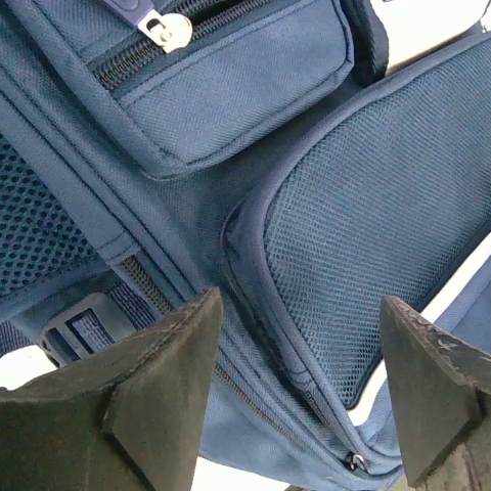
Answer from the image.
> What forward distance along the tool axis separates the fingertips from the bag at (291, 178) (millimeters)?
41 millimeters.
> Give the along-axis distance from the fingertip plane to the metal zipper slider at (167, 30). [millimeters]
61 millimeters.
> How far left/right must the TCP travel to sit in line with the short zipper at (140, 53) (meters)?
Left by 0.049 meters.
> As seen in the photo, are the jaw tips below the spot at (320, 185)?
Yes.
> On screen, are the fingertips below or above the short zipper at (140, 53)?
Below.
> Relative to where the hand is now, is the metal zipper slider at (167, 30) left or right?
Left.
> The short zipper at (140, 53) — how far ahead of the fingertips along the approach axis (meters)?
0.053 meters.
